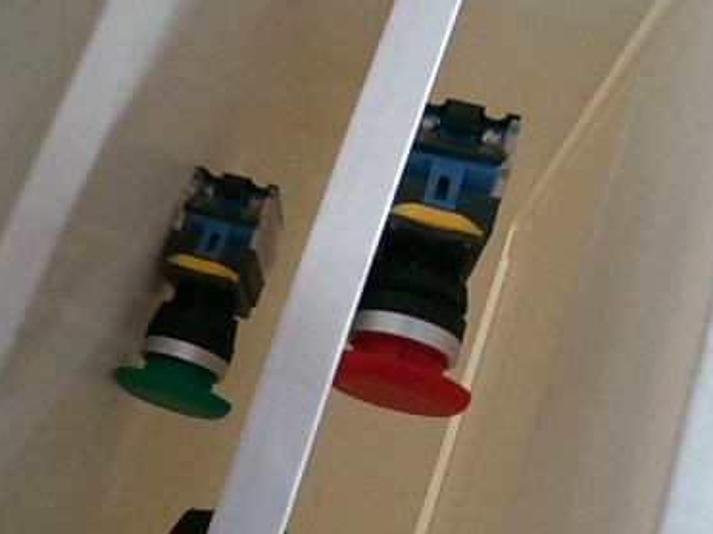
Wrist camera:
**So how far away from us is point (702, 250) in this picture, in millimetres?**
Looks like 149 millimetres.

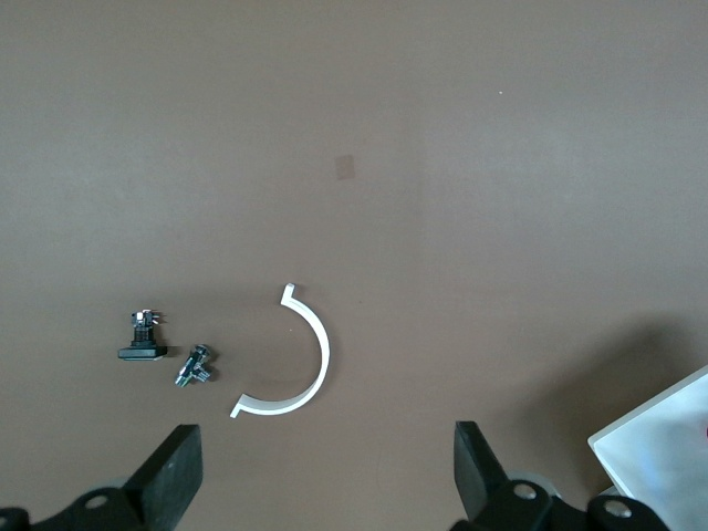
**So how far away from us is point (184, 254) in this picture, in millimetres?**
Looks like 565 millimetres.

